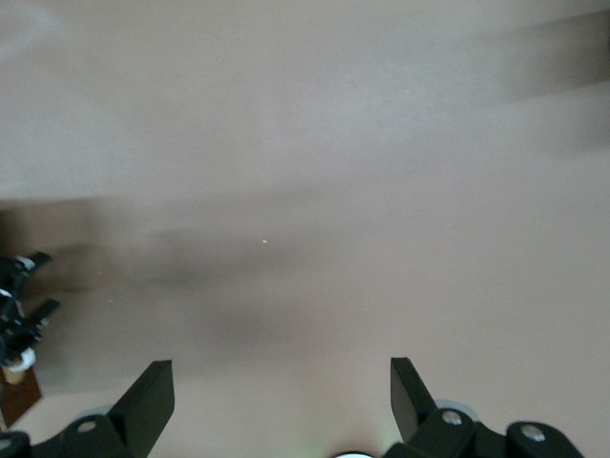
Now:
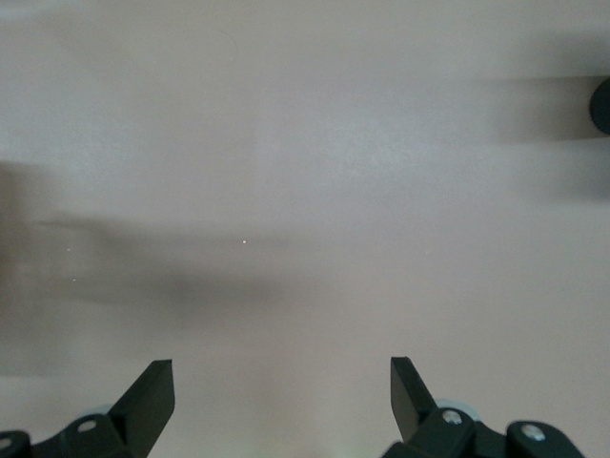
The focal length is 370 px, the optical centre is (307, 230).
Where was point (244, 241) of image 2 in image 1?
[264, 241]
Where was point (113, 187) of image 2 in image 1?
[129, 207]
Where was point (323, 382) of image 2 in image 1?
[362, 363]
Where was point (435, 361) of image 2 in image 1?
[470, 330]
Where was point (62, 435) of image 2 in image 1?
on the gripper
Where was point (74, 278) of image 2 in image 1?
[110, 298]
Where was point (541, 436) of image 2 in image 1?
on the gripper
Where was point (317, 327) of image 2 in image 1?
[349, 313]
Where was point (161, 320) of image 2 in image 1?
[198, 326]
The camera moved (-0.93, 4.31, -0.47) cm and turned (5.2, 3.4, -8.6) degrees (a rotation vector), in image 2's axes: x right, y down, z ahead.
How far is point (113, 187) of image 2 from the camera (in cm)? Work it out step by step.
Same point in image 1: (129, 207)
Lens distortion: small
Without the rotation = (129, 207) rotated by (-5.2, -3.4, 8.6) degrees = (105, 212)
Parallax in y = 212 − 187 = 25 px
Pixels from centre = 212 − 230 = -18 px
Depth = (focal length × move down − pixels from centre × move ahead) / parallax = (370 × 4.31 − (-18) × (-0.47)) / 25 = (1594.7 − 8.46) / 25 = 1586.24 / 25 = 63.4 cm
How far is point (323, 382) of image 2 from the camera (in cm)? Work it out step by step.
Same point in image 1: (362, 363)
Lens distortion: small
Without the rotation = (362, 363) rotated by (-5.2, -3.4, 8.6) degrees = (318, 407)
Parallax in y = 407 − 382 = 25 px
Pixels from centre = 407 − 230 = 177 px
Depth = (focal length × move down − pixels from centre × move ahead) / parallax = (370 × 4.31 − 177 × (-0.47)) / 25 = (1594.7 − (-83.19)) / 25 = 1677.89 / 25 = 67.1 cm
